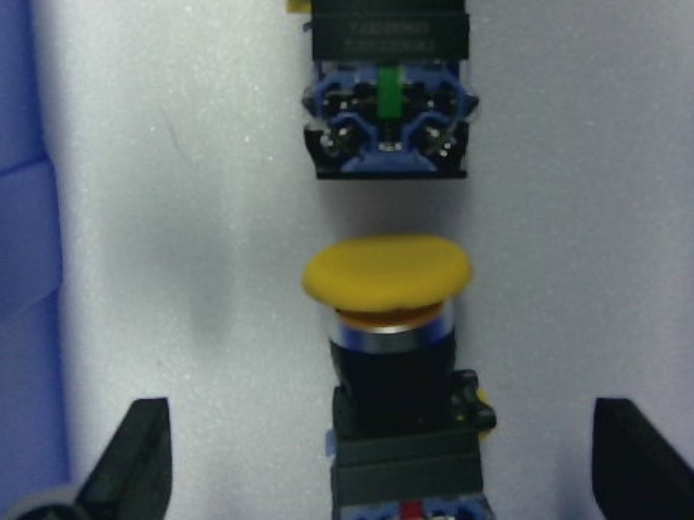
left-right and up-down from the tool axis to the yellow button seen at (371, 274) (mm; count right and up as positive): (-4, 32)
